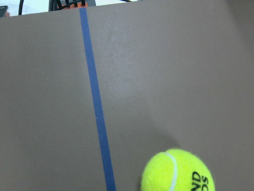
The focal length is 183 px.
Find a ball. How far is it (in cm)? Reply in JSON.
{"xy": [178, 171], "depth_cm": 15.3}
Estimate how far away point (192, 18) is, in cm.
28.5
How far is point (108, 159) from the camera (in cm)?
20.4
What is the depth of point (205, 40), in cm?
27.4
